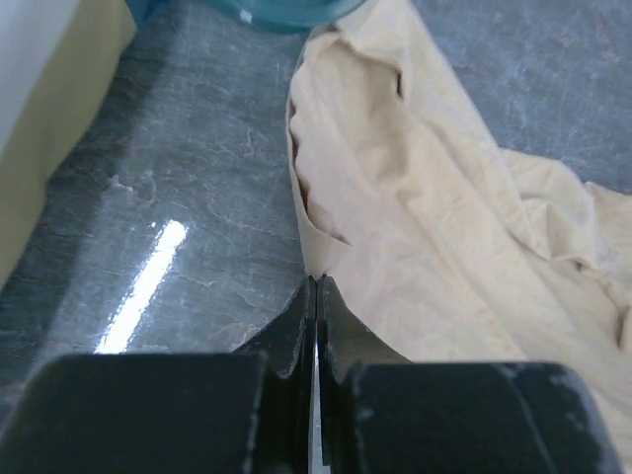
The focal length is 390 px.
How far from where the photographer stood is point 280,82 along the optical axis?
33.5cm

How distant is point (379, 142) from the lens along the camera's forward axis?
1.099 feet

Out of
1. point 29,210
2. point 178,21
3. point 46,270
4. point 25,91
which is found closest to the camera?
point 25,91

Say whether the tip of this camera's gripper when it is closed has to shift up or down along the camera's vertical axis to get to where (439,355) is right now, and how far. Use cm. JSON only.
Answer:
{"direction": "down", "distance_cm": 8.7}

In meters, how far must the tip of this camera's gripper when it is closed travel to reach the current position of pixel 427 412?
0.12

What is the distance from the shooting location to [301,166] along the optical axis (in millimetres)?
309

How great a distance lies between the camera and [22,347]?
284 millimetres

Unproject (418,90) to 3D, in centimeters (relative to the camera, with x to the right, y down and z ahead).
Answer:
(8.7, -13.3, 34.6)

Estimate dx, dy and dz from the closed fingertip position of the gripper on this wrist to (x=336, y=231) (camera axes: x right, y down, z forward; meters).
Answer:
(0.014, -0.024, 0.167)

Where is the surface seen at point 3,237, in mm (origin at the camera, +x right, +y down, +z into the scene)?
(-176, 0, 212)

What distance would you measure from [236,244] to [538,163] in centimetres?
31.1

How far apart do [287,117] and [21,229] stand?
19.9 cm

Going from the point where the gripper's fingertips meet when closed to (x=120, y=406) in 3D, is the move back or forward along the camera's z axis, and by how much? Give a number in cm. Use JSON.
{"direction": "back", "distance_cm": 11.8}

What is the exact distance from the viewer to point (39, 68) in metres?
0.19

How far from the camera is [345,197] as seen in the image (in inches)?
12.61

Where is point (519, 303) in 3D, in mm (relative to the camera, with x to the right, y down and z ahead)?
(192, 63, 372)

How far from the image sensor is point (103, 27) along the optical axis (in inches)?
8.66

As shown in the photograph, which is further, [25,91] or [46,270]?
[46,270]

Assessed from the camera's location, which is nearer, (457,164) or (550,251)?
(457,164)

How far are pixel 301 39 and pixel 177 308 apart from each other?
0.25 meters

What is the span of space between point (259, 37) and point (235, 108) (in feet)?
0.22

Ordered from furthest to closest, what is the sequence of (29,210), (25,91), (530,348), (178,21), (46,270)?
1. (530,348)
2. (178,21)
3. (46,270)
4. (29,210)
5. (25,91)

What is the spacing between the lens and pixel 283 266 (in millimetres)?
333

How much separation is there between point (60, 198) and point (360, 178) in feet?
0.77

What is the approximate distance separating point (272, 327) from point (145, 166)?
26.0 centimetres

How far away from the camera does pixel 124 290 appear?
0.30 m

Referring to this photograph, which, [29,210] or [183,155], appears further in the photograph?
[183,155]
